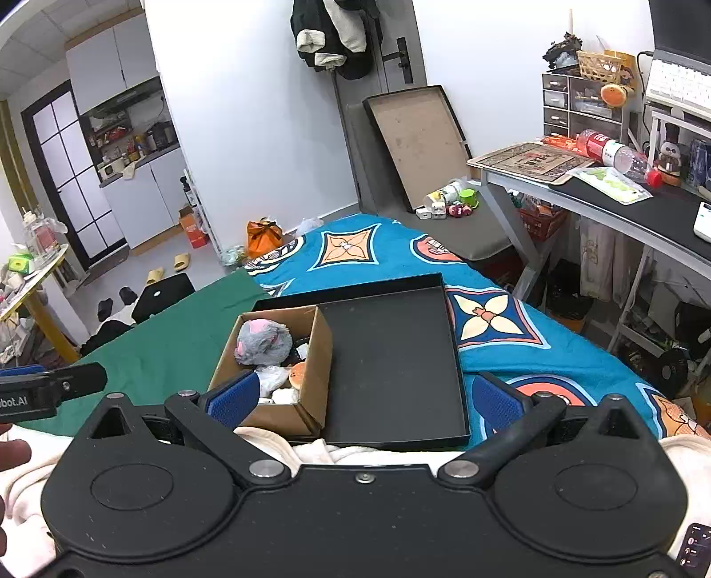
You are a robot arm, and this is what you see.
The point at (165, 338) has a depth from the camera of 69.7 centimetres.
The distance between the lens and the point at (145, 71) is 176.5 centimetres.
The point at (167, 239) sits 243.8 centimetres from the camera.
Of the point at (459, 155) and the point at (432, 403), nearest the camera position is the point at (432, 403).
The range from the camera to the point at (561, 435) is 7.5 centimetres.
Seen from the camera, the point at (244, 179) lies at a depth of 159.2 centimetres.
